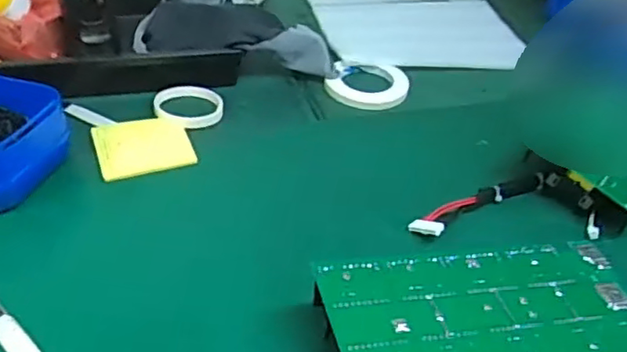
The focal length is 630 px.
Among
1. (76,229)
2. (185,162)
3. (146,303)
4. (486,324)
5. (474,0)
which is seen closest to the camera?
(486,324)

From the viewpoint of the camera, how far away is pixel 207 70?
2.831 ft

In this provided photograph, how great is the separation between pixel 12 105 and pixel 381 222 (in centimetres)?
44.7

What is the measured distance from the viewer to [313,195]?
710 millimetres

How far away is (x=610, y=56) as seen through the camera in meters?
0.82

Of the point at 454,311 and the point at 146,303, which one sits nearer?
the point at 454,311

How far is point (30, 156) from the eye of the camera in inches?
25.50

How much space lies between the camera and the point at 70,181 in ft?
2.30

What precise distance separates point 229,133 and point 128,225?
0.18 m

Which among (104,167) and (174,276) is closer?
(174,276)

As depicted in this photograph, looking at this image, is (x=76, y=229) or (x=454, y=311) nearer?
(x=454, y=311)

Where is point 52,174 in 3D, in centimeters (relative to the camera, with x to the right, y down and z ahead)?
(-29.4, -0.2, 70.5)

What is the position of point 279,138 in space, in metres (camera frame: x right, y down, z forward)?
(-0.043, -0.047, 0.785)

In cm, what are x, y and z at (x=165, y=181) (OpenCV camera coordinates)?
(-16.9, 0.7, 71.7)

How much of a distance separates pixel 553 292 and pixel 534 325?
1.97 inches

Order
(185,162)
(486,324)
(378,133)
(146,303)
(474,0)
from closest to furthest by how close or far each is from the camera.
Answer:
(486,324) → (146,303) → (185,162) → (378,133) → (474,0)

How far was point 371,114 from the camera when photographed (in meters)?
0.85

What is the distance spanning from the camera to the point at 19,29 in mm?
836

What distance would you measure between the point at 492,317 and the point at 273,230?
245 mm

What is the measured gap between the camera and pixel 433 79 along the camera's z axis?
0.95 meters

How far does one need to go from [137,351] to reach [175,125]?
12.92 inches

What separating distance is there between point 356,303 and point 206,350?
0.457ft

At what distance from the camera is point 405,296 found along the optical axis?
520 mm
